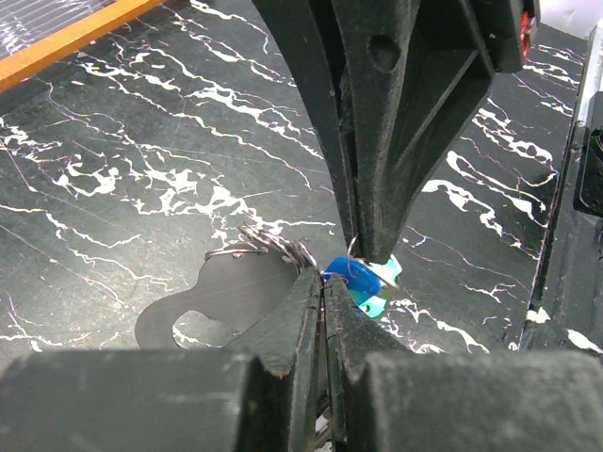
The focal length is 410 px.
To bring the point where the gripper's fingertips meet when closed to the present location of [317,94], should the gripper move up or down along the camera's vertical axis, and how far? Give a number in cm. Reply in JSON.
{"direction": "up", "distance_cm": 5.8}

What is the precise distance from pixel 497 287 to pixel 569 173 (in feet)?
0.564

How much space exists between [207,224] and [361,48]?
217 mm

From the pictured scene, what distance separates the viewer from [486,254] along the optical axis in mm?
313

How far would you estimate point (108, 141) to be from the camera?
0.329m

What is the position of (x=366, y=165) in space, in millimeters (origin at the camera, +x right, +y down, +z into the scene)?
(20, -19, 125)

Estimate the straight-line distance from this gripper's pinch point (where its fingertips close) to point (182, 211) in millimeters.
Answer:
181

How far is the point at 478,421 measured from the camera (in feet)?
0.095

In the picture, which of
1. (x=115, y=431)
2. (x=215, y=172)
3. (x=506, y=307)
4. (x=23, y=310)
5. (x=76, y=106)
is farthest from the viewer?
(x=76, y=106)

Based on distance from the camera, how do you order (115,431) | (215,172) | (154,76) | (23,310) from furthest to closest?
(154,76)
(215,172)
(23,310)
(115,431)

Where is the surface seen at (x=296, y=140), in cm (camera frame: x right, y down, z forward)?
(-0.4, -7.4, 35.5)

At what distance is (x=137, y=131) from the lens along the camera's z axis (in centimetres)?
33.9

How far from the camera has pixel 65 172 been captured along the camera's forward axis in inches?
12.15

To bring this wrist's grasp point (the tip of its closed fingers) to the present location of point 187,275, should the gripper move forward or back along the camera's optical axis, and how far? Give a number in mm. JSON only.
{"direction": "forward", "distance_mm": 126}

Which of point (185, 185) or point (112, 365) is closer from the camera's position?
point (112, 365)

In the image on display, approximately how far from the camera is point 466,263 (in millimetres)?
306

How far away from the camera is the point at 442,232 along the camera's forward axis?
0.319 m

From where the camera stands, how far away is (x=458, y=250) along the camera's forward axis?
312 millimetres

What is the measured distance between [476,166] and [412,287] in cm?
15.0

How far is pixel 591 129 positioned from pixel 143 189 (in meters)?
0.443

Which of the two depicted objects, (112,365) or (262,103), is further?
(262,103)

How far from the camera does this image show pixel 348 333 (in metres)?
0.085

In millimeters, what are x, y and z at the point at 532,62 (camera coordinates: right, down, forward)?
(284, -201, 479)

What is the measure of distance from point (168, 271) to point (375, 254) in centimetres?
17.4

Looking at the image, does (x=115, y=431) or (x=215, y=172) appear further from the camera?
(x=215, y=172)

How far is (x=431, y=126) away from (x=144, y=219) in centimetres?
21.8

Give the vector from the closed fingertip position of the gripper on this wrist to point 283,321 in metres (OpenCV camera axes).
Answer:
(-0.012, 0.003, -0.055)
